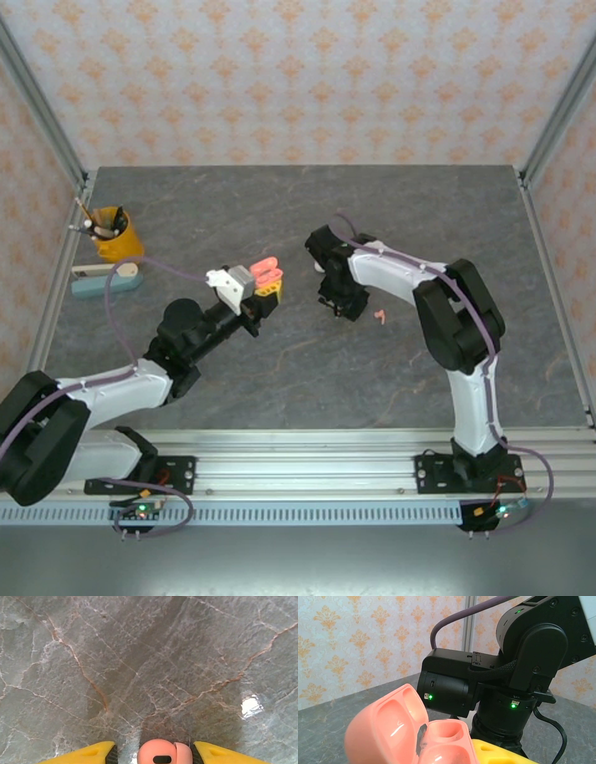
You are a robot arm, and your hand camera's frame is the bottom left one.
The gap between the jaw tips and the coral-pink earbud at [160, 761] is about 0.6 inches.
